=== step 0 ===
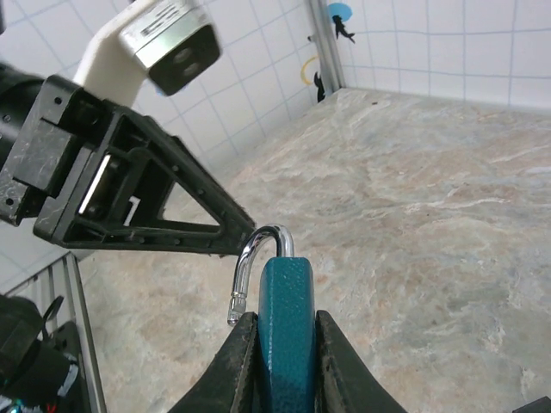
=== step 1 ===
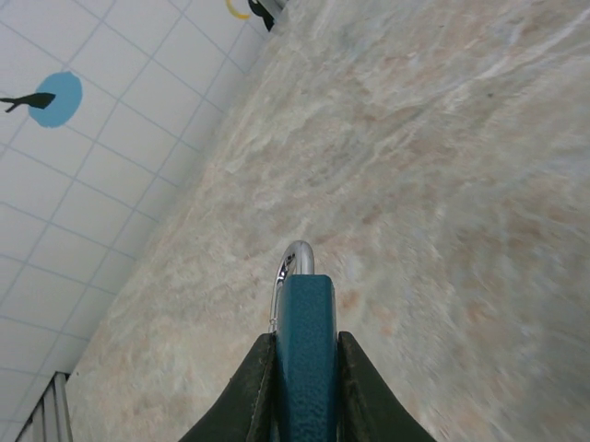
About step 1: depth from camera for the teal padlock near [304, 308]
7.7cm
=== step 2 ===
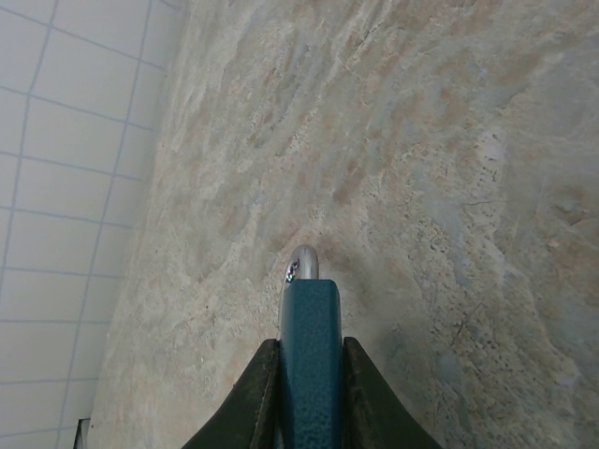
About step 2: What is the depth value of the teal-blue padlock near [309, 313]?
7.8cm
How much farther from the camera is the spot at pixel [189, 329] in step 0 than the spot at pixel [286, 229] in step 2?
26.9cm
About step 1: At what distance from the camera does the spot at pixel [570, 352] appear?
14.5cm
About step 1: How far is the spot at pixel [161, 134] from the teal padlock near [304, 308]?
58.0cm
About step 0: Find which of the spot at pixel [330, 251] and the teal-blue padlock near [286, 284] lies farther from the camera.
The spot at pixel [330, 251]
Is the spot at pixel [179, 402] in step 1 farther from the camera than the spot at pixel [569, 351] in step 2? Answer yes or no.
Yes
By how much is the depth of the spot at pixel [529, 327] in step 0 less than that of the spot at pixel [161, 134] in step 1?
29.3cm
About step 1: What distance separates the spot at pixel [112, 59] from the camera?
53.0cm
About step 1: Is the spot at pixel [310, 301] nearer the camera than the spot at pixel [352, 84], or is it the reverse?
The spot at pixel [310, 301]
